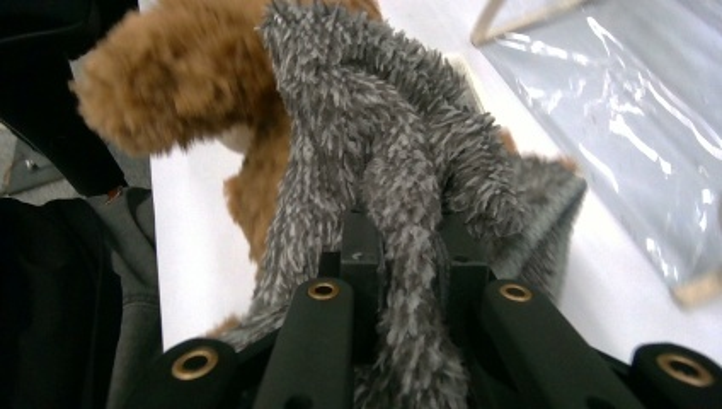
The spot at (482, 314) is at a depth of 70 mm.
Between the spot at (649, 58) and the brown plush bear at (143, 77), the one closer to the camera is the brown plush bear at (143, 77).
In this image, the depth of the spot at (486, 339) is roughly 70 mm.
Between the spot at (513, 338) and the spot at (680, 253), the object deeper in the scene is the spot at (680, 253).
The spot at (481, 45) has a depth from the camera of 319 mm.
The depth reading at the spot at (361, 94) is 109 mm.
